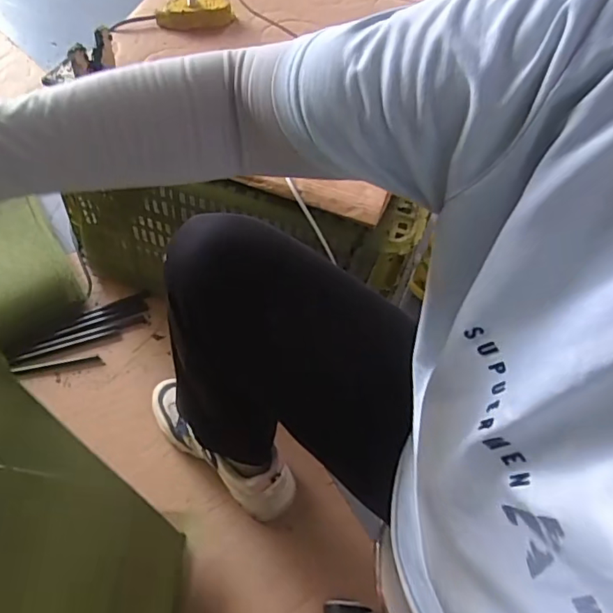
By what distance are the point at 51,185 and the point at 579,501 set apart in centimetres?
30.9

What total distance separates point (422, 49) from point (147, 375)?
735mm

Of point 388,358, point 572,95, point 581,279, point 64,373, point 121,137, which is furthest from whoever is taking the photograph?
point 64,373

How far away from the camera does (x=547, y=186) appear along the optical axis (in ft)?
0.756

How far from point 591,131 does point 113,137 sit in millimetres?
238

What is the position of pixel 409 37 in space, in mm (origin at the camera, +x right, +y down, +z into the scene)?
(46, -126, 236)

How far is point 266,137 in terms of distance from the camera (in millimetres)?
308

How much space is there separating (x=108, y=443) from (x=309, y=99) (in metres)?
0.665

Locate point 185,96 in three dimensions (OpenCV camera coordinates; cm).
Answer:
(-7.3, -12.7, 28.5)

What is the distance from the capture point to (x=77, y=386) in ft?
2.717

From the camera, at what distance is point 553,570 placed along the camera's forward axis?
27.2cm

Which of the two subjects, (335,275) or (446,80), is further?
(335,275)

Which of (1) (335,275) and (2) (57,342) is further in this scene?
(2) (57,342)

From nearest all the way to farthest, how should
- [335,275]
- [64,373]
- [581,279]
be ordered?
[581,279], [335,275], [64,373]

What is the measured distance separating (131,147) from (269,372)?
0.337 metres

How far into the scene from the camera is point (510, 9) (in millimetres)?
215

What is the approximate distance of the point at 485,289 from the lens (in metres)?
0.283

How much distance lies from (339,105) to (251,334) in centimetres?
32.3

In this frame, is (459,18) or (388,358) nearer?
(459,18)

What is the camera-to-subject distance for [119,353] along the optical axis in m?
0.869

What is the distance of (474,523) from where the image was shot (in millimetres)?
304

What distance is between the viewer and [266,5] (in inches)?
34.34

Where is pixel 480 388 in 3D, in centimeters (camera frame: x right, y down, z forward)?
(8.8, 4.1, 30.4)
